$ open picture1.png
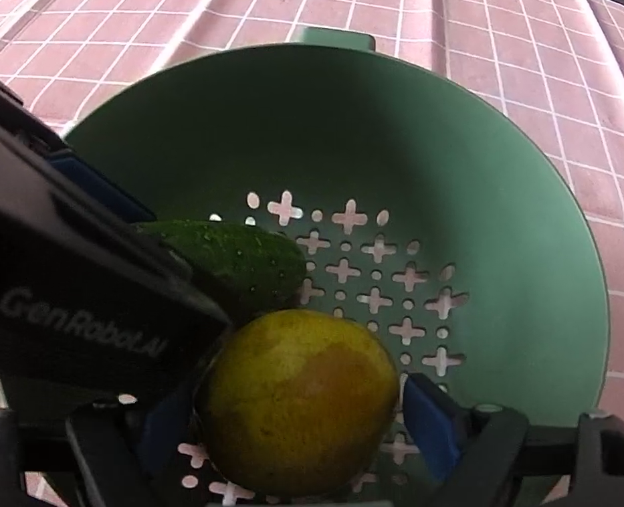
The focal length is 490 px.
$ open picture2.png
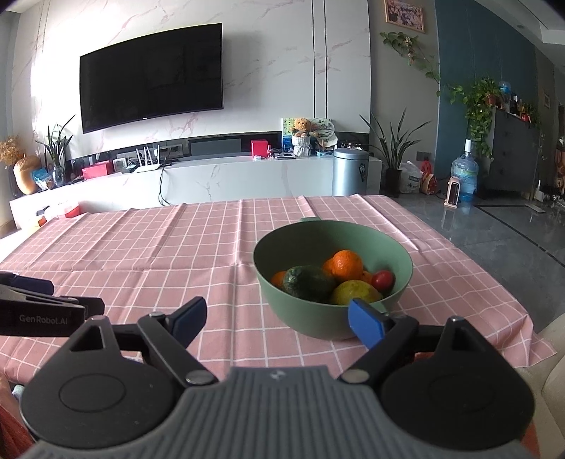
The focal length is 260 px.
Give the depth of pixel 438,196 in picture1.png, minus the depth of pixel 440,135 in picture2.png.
-187.7 cm
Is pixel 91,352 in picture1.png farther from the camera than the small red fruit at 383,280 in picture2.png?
no
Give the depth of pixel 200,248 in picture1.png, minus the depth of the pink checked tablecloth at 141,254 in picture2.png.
-31.8 cm
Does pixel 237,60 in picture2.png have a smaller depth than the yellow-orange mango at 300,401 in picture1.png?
no
